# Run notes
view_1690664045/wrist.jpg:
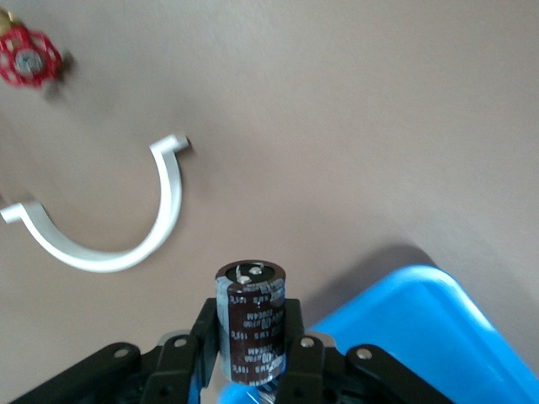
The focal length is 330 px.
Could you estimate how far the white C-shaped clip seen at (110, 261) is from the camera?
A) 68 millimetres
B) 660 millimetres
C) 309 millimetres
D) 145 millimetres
C) 309 millimetres
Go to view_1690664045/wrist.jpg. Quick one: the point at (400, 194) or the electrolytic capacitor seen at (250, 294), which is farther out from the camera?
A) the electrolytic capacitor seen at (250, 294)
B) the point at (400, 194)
B) the point at (400, 194)
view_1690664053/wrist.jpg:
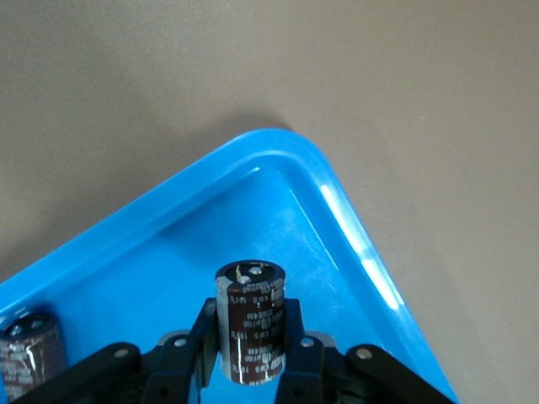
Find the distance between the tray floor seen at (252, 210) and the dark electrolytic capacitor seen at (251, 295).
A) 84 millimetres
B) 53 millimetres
A) 84 millimetres
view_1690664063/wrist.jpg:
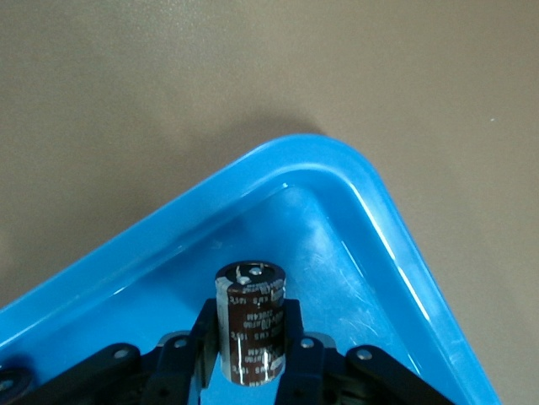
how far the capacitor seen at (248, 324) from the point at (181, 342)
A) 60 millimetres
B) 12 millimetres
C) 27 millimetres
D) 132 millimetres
C) 27 millimetres
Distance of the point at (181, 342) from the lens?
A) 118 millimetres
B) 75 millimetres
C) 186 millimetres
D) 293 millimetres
A) 118 millimetres
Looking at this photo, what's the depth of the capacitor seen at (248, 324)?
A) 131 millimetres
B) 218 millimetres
A) 131 millimetres
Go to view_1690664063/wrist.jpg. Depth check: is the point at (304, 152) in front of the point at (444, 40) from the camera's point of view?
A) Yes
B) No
A) Yes
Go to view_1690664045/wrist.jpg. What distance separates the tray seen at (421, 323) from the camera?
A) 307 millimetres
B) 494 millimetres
A) 307 millimetres
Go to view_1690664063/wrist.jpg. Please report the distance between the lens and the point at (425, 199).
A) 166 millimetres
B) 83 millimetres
A) 166 millimetres
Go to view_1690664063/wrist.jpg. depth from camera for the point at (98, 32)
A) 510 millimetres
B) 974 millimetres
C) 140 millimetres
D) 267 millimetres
C) 140 millimetres
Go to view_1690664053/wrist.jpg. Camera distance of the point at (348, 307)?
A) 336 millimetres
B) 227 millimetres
B) 227 millimetres
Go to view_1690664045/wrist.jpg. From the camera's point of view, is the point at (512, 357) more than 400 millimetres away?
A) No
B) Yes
A) No
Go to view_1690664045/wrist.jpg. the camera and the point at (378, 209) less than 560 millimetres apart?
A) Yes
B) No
A) Yes
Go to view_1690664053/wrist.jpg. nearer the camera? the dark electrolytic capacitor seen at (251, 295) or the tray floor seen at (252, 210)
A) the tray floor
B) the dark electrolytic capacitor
B) the dark electrolytic capacitor
